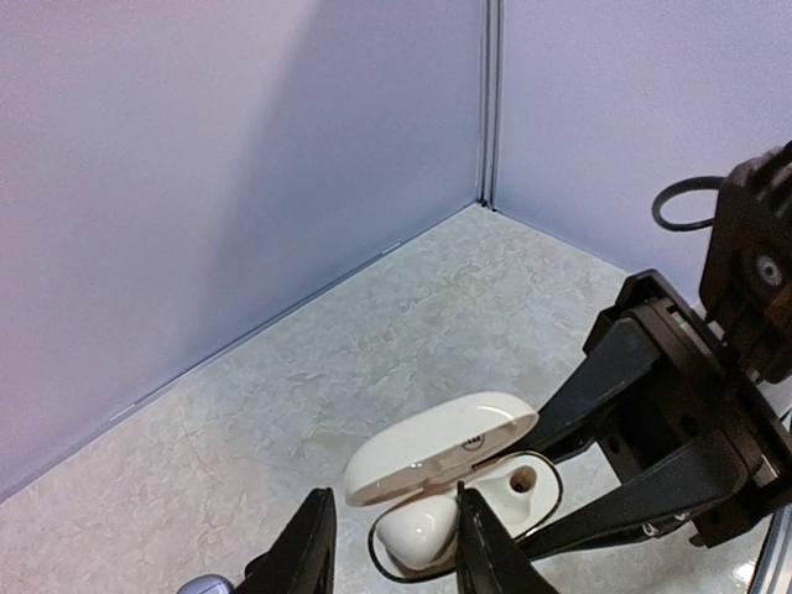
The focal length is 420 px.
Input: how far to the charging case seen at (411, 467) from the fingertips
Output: about 1.2 cm
